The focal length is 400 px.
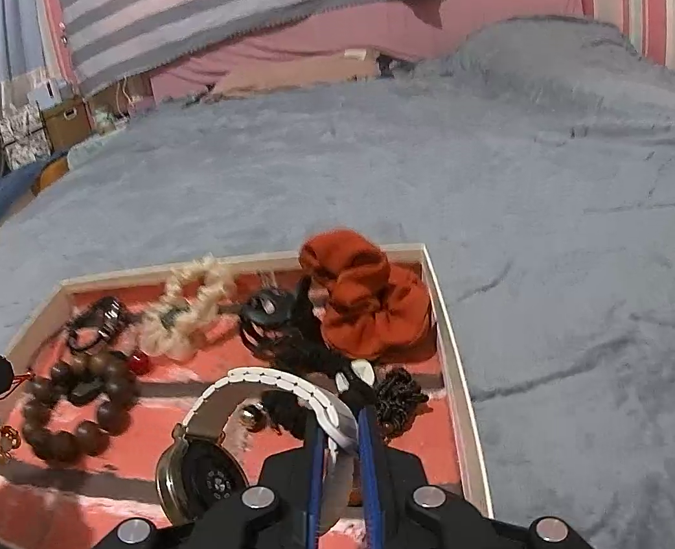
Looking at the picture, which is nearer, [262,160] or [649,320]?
[649,320]

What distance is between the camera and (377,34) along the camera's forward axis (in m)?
1.467

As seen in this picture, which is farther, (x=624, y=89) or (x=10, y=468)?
(x=624, y=89)

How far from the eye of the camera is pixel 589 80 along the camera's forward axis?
58.2cm

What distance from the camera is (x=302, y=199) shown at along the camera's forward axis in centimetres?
46.4

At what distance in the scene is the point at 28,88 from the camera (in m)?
1.606

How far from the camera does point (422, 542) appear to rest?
6.3 centimetres

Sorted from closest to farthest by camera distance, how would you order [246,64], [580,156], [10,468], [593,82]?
[10,468], [580,156], [593,82], [246,64]

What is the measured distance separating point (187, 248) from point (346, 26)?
148.4 cm

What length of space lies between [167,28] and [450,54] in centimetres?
123.5

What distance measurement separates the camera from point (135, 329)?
0.296m

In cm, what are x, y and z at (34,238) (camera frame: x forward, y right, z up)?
(55.1, -52.6, 8.0)

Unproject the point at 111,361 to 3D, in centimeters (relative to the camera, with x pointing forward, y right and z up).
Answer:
(24.2, -15.8, -5.6)

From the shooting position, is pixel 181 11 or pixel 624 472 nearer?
pixel 624 472

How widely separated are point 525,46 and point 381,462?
139.6 cm

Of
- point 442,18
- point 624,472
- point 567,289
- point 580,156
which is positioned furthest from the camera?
point 442,18

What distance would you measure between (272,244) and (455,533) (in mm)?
341

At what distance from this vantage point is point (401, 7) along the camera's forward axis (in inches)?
55.12

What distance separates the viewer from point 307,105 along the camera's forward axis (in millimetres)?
976

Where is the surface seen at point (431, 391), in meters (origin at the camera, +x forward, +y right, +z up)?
(0.218, 0.054, -0.066)

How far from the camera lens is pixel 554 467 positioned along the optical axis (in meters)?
0.161

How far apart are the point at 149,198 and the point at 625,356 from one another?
62.1 centimetres

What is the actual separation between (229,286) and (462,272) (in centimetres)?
18.0
